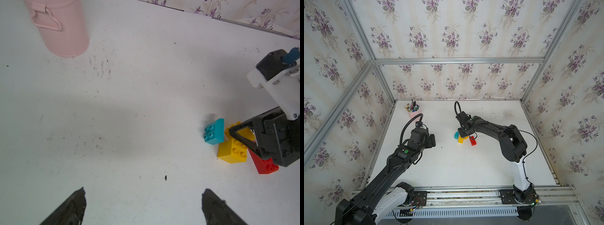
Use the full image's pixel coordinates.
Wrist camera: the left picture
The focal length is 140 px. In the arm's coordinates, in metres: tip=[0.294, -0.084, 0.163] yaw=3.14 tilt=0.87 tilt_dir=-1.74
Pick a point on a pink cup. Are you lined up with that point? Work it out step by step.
Pink cup: at (62, 27)
Going straight down, the gripper lands at: (126, 185)
Error right in the image ≈ -0.129 m
Error up in the image ≈ 0.244 m
Image right, in the arm's axes = (cos(yaw), sin(yaw)) = (cos(3.14), sin(3.14)) = (-1.000, 0.002)
Image up, in the arm's axes = (-sin(yaw), cos(yaw)) = (-0.002, -1.000)
Move = error right × image right + error up × image up = -0.129 × (-1.000, 0.002) + 0.244 × (-0.002, -1.000) = (0.129, -0.244) m
Goal = tip + move = (0.294, -0.084) + (0.129, -0.244) = (0.423, -0.328) m
Distance to move = √(0.129² + (-0.244)²) = 0.276 m
Lined up (within 0.02 m)? 0.276 ≥ 0.02, so no
